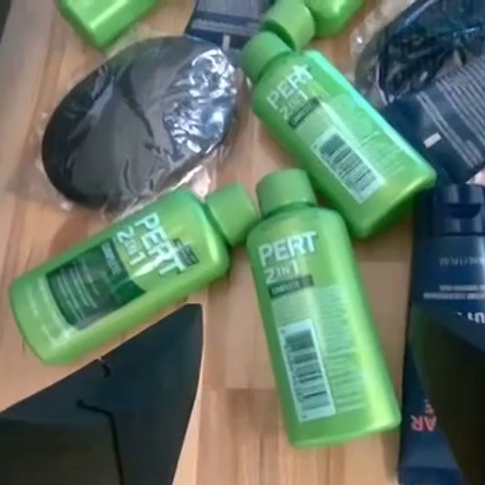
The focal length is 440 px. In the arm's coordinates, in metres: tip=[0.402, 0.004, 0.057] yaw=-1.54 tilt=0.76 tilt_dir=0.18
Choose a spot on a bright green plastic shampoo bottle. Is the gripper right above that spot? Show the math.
Bright green plastic shampoo bottle: at (321, 324)
Going straight down, the gripper lands at: (320, 343)
Gap right in the image ~ 0.000 m
Gap up in the image ~ 0.006 m
Image right, in the arm's axes = (cos(yaw), sin(yaw)) = (cos(-1.54), sin(-1.54)) = (0.031, -1.000)
Image up, in the arm's axes = (-sin(yaw), cos(yaw)) = (1.000, 0.031)
Move = gap right * image right + gap up * image up = 0.000 * (0.031, -1.000) + 0.006 * (1.000, 0.031) = (0.006, 0.000) m
Goal = tip + move = (0.402, 0.004) + (0.006, 0.000) = (0.408, 0.004) m
Length of the move = sqrt(0.006**2 + 0.000**2) = 0.006 m
Lined up (within 0.02 m)? 0.006 < 0.02, so yes
